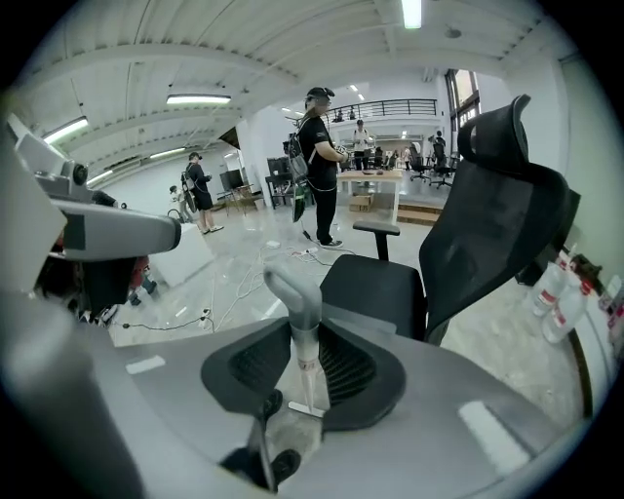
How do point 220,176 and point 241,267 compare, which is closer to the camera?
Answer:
point 241,267
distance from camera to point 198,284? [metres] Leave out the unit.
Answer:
1.55
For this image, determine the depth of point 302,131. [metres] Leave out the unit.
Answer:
1.08
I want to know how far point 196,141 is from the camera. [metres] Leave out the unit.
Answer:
3.78
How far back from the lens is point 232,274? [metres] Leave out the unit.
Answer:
1.64
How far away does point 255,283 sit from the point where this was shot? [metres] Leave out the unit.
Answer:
1.46
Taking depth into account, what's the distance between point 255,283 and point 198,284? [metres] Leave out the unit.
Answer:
0.83
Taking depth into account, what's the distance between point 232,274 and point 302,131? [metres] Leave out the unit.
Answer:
1.69
